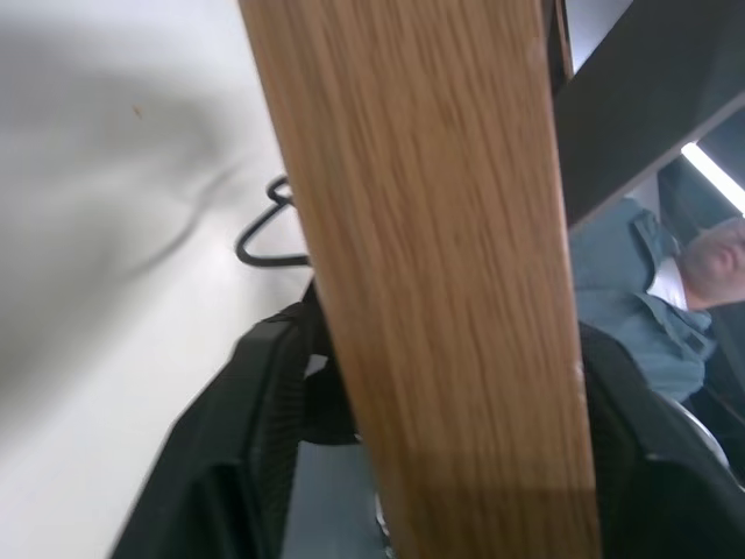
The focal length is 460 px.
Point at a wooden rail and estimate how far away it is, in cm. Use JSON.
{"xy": [444, 291], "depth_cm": 6.6}
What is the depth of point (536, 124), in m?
0.061
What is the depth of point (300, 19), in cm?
6.2
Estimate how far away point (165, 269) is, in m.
0.217
